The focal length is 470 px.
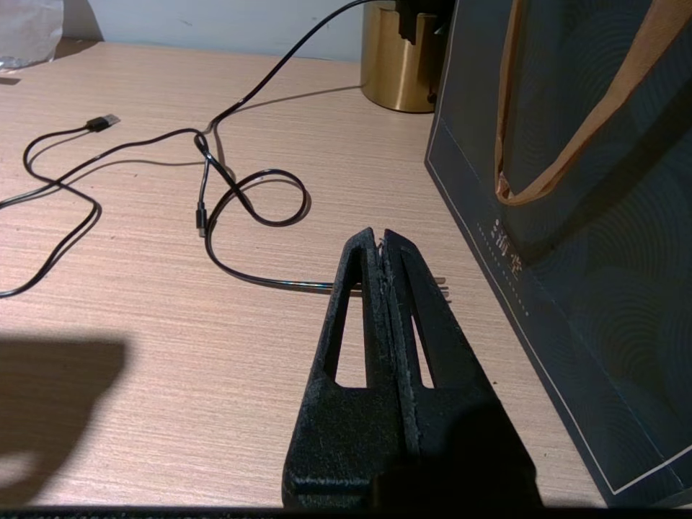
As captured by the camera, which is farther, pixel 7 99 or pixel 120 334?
pixel 7 99

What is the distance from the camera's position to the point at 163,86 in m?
0.523

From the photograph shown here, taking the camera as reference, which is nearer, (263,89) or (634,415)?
(634,415)

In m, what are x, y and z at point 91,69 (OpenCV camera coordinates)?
(-0.302, -0.224, 0.541)

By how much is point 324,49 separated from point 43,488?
528mm

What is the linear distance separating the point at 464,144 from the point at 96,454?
317mm

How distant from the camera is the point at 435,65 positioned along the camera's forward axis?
470 millimetres

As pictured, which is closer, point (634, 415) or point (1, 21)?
point (634, 415)

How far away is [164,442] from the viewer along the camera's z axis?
260 mm

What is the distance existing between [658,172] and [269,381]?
0.231 metres

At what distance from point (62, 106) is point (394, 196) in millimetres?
369

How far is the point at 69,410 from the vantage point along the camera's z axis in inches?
10.60

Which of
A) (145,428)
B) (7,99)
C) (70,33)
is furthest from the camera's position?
(70,33)

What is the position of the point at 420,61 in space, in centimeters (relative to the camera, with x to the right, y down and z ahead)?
(7.4, -19.9, 46.8)

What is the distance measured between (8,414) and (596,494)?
340mm

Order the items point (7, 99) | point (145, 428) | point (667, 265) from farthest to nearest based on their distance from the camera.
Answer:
point (7, 99), point (145, 428), point (667, 265)

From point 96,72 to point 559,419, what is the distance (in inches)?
23.06

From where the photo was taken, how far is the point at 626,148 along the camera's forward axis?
0.680ft

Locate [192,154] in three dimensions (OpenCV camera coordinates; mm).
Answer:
(-147, -100, 441)

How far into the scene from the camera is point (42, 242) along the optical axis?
1.174ft

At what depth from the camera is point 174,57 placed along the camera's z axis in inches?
22.41

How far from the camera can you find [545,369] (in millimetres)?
296

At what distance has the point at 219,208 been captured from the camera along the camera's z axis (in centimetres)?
39.0
